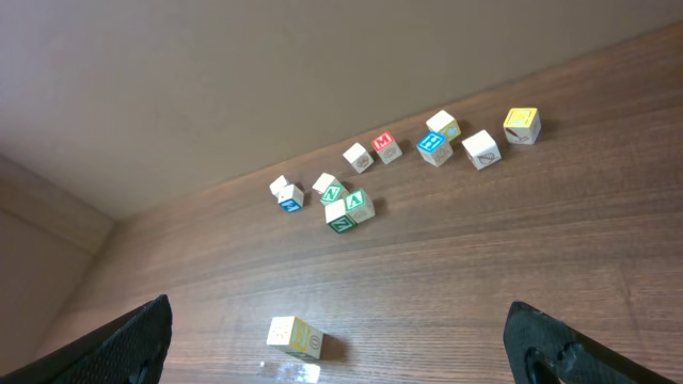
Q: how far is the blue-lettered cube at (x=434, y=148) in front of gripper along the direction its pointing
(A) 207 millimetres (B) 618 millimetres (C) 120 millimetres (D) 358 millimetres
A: D
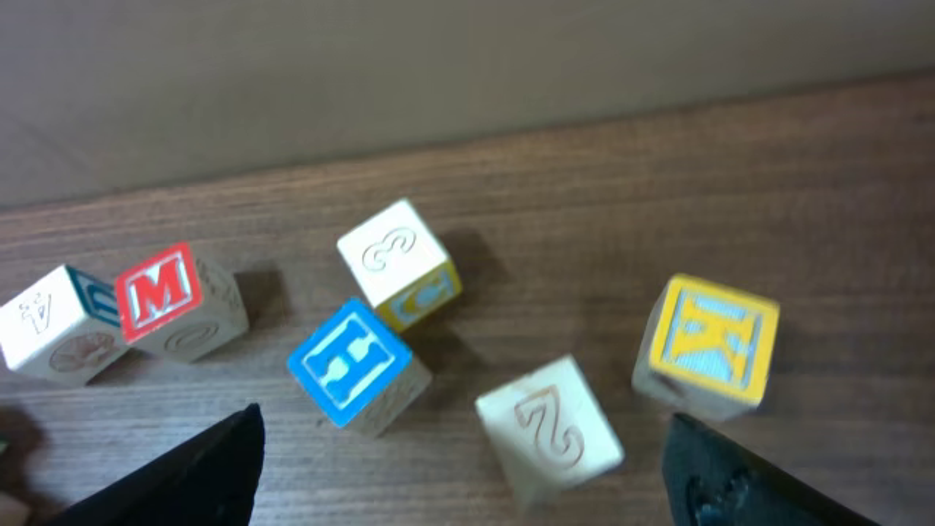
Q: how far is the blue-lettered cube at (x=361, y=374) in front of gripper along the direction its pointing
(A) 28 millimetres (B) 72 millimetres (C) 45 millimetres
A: C
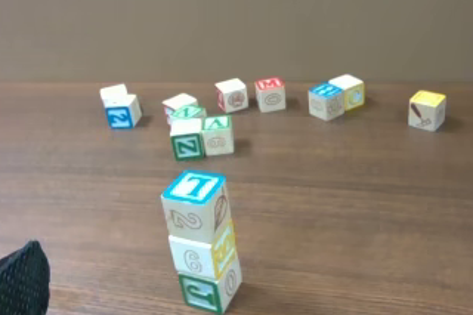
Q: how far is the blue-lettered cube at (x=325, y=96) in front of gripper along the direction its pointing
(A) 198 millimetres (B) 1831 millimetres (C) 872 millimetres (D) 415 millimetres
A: D
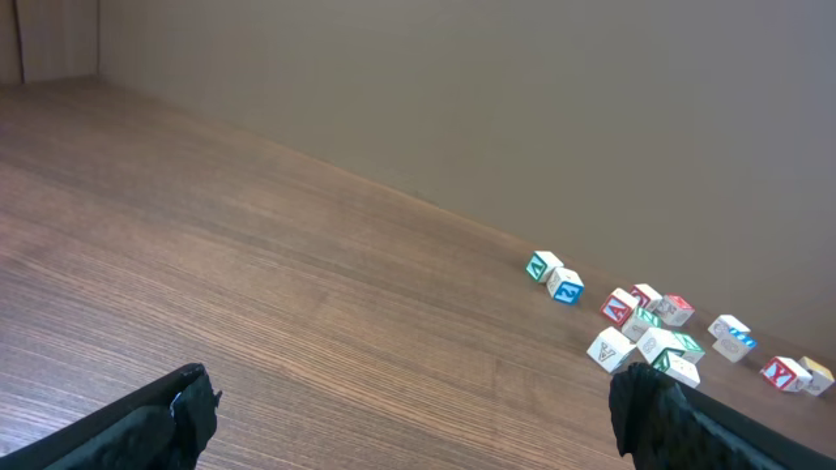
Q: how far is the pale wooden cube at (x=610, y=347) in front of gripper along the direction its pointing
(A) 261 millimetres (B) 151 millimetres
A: A
